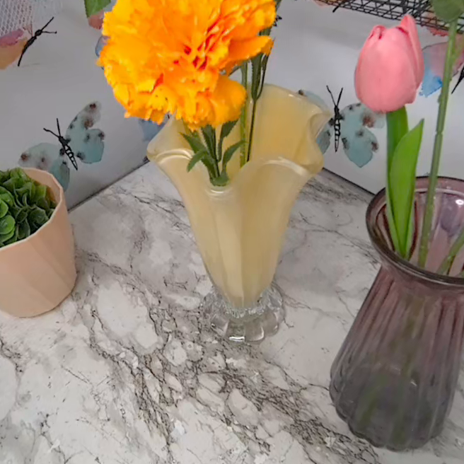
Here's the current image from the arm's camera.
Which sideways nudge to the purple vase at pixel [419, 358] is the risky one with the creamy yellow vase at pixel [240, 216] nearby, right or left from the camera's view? Left.
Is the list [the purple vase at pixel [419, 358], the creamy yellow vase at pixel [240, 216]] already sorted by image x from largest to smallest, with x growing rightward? Yes.
